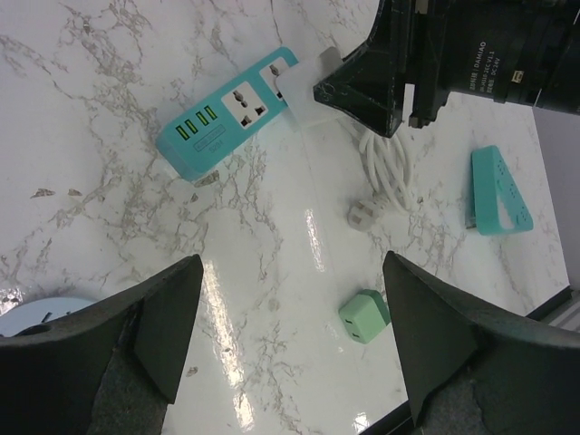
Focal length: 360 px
> Which way does the teal power strip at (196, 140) slide in the picture if it's pulled away from the white plug block at (296, 82), right or left? Return JSON.
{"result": "left"}
> Listing the white plug block at (296, 82) and the teal power strip by position from left to right, someone accidentally reversed the order. Which ended up first, the teal power strip or the white plug block at (296, 82)? Return JSON.
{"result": "the white plug block"}
